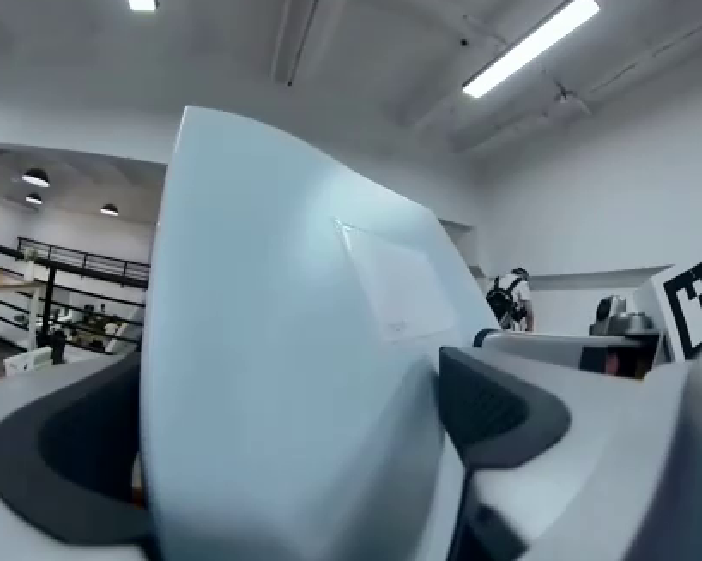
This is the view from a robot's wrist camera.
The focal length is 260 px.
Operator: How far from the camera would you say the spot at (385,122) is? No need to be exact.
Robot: Looks like 302 centimetres.
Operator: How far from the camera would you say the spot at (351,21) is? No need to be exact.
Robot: Looks like 174 centimetres.
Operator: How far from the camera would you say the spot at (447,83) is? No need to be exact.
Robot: Looks like 249 centimetres.
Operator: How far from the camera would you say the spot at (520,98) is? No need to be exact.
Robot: Looks like 250 centimetres.
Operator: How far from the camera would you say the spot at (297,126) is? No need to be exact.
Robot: Looks like 254 centimetres.
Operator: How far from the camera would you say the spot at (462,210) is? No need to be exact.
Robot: Looks like 354 centimetres.
